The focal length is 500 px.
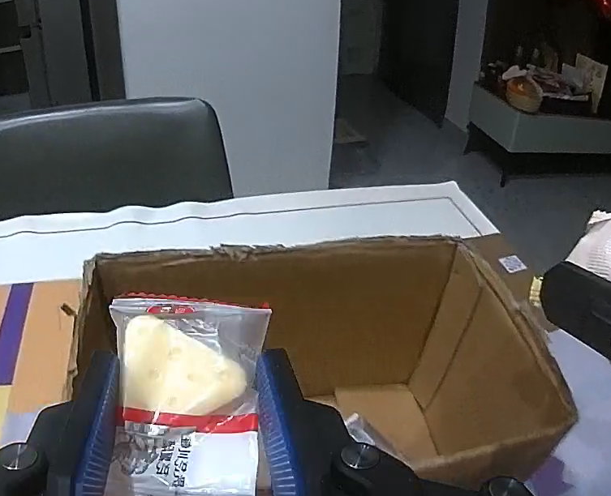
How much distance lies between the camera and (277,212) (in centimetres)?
59.8

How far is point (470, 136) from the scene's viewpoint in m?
2.490

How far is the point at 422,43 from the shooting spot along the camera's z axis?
287.5 centimetres

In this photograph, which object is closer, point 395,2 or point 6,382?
point 6,382

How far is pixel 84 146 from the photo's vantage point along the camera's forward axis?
1.880 ft

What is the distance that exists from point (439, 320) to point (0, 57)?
327.1 centimetres

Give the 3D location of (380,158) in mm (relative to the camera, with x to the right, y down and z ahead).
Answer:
(373, -428, 2395)

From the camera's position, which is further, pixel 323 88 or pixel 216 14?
pixel 323 88

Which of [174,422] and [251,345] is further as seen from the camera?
[251,345]

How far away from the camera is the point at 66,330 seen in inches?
16.03

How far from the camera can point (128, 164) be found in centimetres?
59.2

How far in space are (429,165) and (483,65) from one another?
1.970 ft

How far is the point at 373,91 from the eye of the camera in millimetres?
3233

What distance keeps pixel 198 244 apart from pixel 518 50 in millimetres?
2311

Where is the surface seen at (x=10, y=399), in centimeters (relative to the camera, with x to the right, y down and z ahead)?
(-23.0, 12.6, 33.5)

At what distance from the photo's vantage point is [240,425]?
10.6 cm

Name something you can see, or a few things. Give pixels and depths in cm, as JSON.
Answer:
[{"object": "pale yellow wedge-shaped snack", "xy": [186, 400], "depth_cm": 10.7}, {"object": "open cardboard box", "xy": [486, 327], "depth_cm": 28.7}]

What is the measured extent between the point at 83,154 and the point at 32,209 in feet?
0.322
